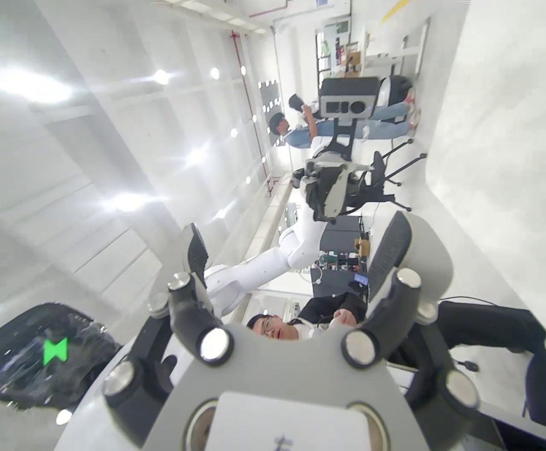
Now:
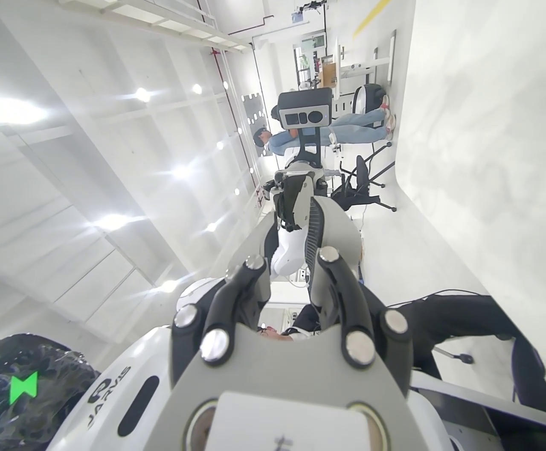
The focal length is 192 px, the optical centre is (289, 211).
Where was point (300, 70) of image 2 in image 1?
[320, 57]
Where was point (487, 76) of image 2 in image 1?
out of view
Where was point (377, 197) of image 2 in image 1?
[392, 196]
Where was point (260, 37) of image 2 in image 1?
[282, 20]
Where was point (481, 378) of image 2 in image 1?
[485, 387]
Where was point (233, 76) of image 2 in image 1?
[251, 61]
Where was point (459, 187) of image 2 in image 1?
[508, 194]
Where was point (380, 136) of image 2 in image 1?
[402, 132]
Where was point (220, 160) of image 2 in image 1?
[234, 147]
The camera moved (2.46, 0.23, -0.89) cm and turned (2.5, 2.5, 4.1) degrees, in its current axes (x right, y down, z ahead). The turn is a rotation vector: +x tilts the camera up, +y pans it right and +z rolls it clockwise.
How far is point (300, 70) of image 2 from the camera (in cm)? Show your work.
Same point in image 1: (320, 57)
Lens distortion: small
Without the rotation = (320, 57) rotated by (-2.5, -2.5, -4.1) degrees = (300, 70)
Disparity in x = 300 - 300 = 0 px, too small to triangulate
Estimated depth ≈ 518.5 cm
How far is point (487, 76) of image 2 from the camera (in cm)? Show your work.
Same point in image 1: out of view, so can't triangulate
Estimated depth ≈ 17.6 cm
